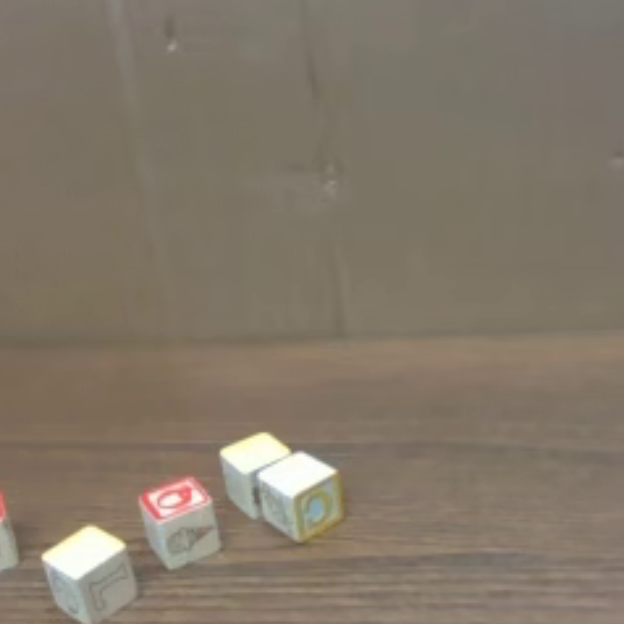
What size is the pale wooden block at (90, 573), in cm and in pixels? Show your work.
Actual span ≈ 4.1 cm
Endpoints: (68, 537), (114, 611)
Apparent span = √((114 − 68)² + (611 − 537)²) = 87 px
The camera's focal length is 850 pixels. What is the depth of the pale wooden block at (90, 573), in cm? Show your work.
Distance from the camera = focal length × actual span ÷ apparent span = 850 × 4.1 ÷ 87 = 40.1 cm
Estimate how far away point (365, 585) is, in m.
0.393
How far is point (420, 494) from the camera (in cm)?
45.2
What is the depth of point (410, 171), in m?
0.590
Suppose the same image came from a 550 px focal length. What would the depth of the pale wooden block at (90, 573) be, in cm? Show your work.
Distance from the camera = focal length × actual span ÷ apparent span = 550 × 4.1 ÷ 87 = 25.9 cm
